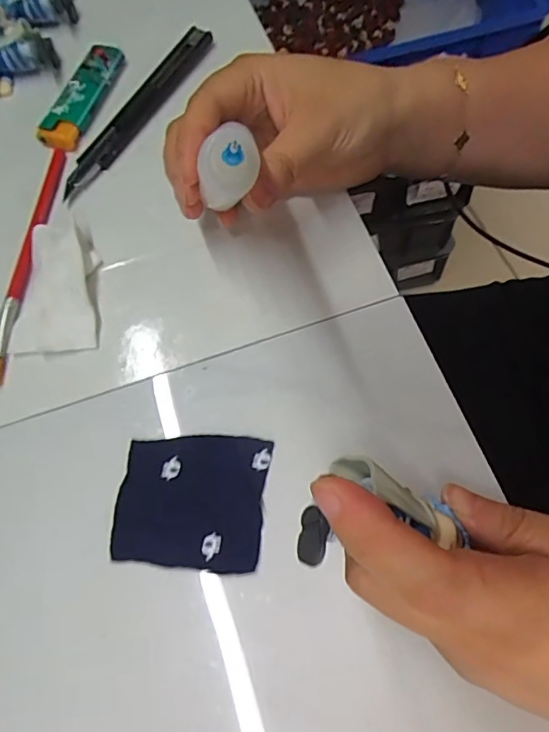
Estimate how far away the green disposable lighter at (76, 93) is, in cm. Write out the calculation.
Edges: (111, 46), (50, 148)
True span ≈ 7.1 cm
Span in the image = sqrt((111 - 50)^2 + (148 - 46)^2) = 119 px
Focal length ≈ 520 px
Distance from the camera = focal length * true span / span in the image = 520 * 7.1 / 119 = 31.0 cm
